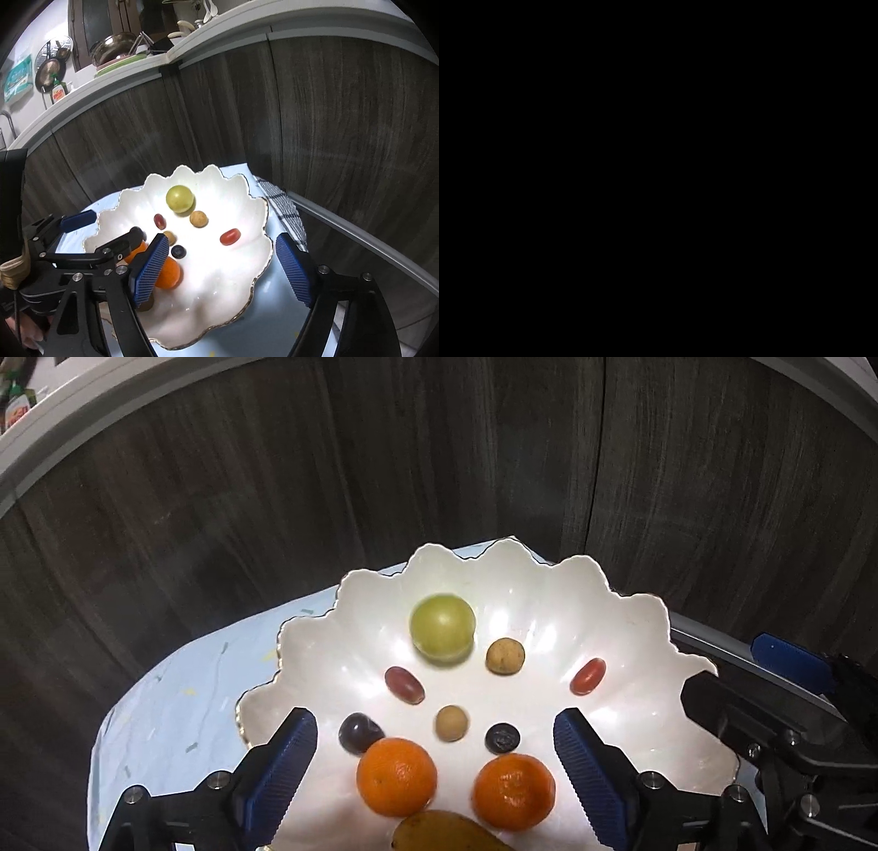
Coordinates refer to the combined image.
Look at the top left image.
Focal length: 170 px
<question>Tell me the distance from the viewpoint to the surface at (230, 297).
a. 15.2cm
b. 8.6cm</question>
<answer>a</answer>
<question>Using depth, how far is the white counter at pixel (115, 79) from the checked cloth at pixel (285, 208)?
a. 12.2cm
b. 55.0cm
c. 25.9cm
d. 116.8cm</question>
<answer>b</answer>
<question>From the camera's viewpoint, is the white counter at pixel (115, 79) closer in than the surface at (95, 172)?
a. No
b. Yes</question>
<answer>b</answer>
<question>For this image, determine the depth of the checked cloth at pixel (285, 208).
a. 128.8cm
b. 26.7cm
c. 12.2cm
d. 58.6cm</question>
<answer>b</answer>
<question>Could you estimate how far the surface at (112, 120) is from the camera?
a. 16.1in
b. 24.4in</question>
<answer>a</answer>
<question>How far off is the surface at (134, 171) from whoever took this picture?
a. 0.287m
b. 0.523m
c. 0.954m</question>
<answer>b</answer>
